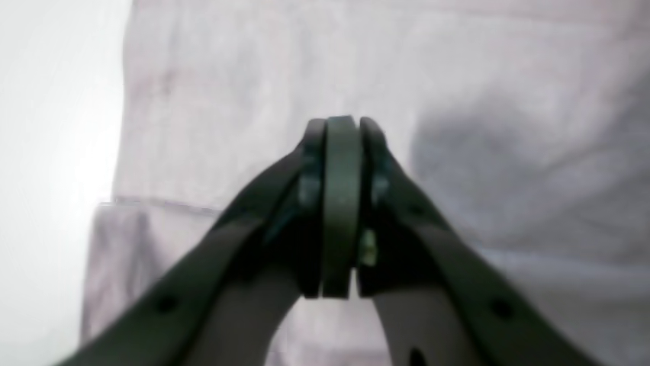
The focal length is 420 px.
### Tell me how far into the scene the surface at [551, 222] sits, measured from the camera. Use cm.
Depth: 18.2 centimeters.

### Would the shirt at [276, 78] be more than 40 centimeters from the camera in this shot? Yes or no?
no

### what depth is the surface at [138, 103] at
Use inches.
Looks like 7.8 inches.

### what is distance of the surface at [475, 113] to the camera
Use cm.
That's 18.4 centimeters.

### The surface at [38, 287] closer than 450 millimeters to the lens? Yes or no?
yes

